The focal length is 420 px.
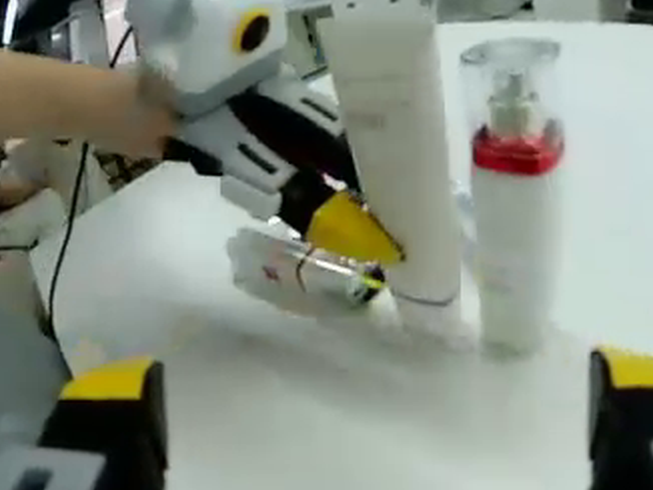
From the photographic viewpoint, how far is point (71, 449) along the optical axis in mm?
68

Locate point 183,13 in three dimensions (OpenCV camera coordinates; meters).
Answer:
(-0.071, -0.105, 0.168)

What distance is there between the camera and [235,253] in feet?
1.112

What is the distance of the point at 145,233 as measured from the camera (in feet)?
1.536

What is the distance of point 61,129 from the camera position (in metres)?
0.227

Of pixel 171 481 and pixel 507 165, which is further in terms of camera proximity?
pixel 171 481

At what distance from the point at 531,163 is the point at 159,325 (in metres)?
0.301

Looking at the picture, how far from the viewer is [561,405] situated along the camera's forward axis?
0.182 meters

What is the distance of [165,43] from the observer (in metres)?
0.177

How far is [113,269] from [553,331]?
418 millimetres

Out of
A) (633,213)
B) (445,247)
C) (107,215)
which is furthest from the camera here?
(107,215)

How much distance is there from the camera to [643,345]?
18.5 centimetres

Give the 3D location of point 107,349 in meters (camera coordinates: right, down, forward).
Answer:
(-0.187, 0.095, 0.317)

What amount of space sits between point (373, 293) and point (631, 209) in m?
0.219

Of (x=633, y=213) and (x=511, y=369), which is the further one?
(x=633, y=213)

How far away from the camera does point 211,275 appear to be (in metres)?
0.366

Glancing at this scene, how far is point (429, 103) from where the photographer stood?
0.160 metres

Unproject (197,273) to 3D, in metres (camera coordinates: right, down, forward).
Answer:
(-0.119, 0.028, 0.375)

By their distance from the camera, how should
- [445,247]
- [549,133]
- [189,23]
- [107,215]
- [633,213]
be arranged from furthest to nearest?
1. [107,215]
2. [633,213]
3. [445,247]
4. [189,23]
5. [549,133]

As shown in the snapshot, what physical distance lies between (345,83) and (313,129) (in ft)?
0.220

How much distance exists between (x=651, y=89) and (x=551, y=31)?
0.444 metres

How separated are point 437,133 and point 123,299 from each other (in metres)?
0.333

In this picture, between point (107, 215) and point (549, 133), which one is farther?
point (107, 215)
